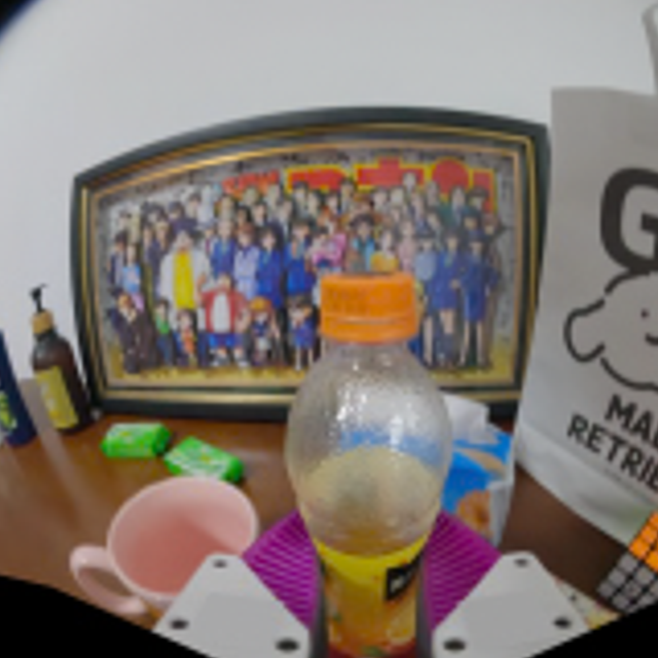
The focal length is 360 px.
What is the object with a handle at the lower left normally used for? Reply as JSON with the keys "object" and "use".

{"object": "mug", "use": "holding drinks"}

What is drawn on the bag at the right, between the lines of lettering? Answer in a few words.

A cartoon dog's face

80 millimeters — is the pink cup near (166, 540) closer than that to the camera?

No

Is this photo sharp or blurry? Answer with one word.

Blurry

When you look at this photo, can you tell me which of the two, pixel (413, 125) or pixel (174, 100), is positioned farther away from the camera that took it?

Pixel (174, 100)

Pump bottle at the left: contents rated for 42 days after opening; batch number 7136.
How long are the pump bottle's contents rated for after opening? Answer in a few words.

42 days

